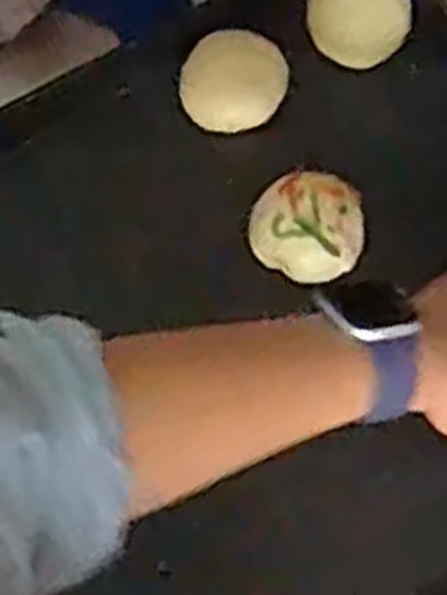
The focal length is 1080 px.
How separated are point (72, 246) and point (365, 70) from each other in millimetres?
219

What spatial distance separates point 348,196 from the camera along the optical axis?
0.622 meters

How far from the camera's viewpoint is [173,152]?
68.8cm

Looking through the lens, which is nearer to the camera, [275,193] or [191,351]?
[191,351]

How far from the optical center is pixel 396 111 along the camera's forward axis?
67.1 cm

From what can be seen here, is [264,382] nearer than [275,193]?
Yes

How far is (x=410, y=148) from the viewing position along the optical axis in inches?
26.02

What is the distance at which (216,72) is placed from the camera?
0.668 metres

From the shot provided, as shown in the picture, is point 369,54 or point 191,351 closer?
point 191,351

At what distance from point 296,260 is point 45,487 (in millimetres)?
291

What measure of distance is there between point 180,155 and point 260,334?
252 millimetres

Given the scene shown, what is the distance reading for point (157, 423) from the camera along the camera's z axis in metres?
0.435

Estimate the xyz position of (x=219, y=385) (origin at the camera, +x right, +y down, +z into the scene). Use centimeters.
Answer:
(-0.1, 3.7, 44.7)

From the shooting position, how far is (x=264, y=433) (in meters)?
0.454

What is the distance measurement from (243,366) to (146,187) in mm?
265

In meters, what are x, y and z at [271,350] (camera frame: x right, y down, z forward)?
(0.021, 0.022, 0.455)

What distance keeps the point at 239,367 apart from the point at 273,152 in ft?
0.868

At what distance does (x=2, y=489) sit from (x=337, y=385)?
0.167 metres

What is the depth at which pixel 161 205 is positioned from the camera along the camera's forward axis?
0.689 meters

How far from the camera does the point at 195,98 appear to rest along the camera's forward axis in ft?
2.208

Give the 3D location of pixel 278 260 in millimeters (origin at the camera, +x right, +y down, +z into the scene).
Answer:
(33, -21, 628)
